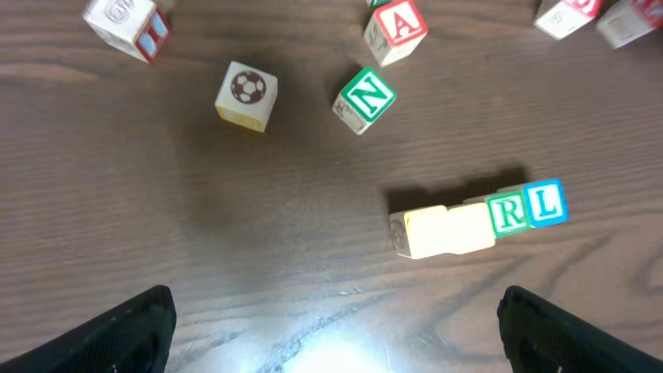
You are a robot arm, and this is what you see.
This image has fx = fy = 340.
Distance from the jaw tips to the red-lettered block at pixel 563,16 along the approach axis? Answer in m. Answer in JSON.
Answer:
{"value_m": 0.229}
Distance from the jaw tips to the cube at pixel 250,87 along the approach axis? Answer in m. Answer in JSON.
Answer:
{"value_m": 0.141}
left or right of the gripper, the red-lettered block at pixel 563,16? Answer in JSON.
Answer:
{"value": "right"}
